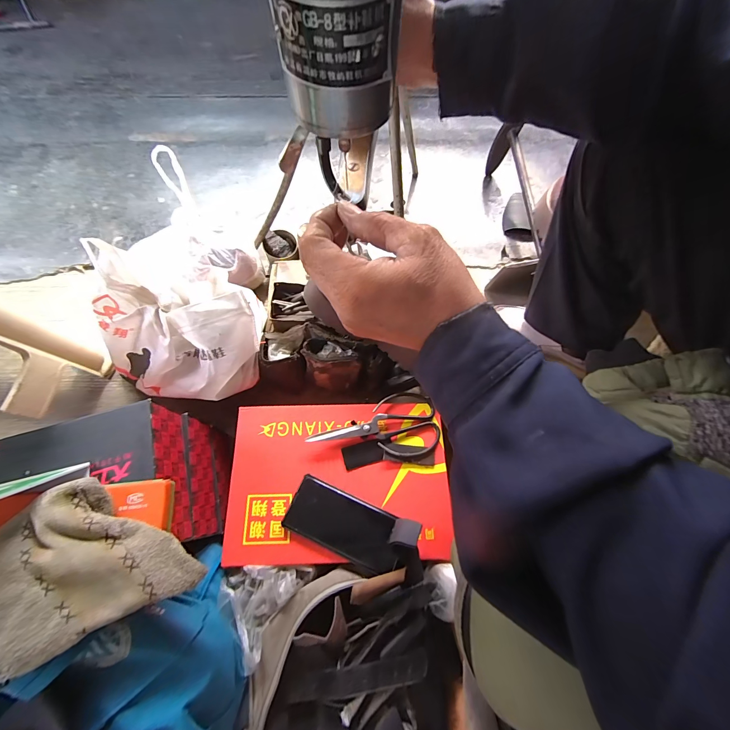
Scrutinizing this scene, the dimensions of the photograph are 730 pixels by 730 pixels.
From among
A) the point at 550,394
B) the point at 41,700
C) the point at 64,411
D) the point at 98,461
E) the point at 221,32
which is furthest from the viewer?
the point at 221,32

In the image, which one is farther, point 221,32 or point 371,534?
point 221,32

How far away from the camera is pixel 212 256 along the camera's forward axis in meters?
0.64

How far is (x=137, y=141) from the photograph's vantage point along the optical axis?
2.948 feet

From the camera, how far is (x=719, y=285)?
1.006 feet

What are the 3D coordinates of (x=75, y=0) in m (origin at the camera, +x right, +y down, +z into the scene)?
(-0.985, -1.240, 1.111)

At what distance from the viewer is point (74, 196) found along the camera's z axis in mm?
798

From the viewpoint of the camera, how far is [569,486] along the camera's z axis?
154 mm

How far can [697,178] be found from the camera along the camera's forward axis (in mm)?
278

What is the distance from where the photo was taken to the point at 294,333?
1.960ft

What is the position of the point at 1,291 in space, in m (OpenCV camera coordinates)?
(-0.775, -0.157, 0.696)

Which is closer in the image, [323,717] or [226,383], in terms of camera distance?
[323,717]

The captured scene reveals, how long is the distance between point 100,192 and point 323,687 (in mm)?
1100

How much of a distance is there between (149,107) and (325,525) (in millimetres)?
1233

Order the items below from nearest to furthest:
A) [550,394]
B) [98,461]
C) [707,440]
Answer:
1. [550,394]
2. [707,440]
3. [98,461]

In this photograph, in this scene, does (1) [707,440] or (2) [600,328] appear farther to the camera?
(2) [600,328]

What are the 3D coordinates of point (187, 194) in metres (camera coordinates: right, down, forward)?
(-0.336, -0.323, 0.618)

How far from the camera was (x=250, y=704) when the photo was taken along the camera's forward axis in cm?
37.8

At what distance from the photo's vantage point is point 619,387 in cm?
40.3

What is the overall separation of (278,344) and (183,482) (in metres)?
0.27

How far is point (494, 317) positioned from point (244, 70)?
4.344ft

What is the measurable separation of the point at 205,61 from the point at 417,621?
1.56 metres

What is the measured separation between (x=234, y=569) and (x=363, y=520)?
0.606 ft
